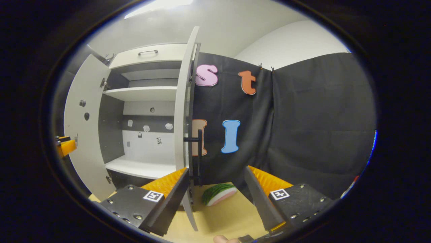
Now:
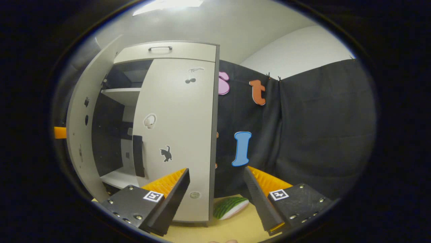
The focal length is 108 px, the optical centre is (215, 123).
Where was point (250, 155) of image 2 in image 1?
[240, 143]
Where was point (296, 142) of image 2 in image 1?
[287, 132]
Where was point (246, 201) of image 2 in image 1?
[234, 188]
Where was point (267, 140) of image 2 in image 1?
[257, 128]
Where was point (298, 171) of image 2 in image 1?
[288, 162]
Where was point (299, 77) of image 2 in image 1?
[292, 67]
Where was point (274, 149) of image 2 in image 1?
[265, 138]
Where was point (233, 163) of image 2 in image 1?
[223, 150]
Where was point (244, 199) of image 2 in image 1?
[231, 186]
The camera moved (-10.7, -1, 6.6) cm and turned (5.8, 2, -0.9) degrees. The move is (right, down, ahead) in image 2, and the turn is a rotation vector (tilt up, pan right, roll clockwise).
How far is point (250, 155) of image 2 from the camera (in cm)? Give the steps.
Same point in image 1: (240, 143)
Lens distortion: too large to triangulate
Depth ~ 81.4 cm
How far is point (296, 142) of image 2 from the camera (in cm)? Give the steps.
Same point in image 1: (287, 132)
Lens distortion: too large to triangulate
Depth ~ 73.2 cm
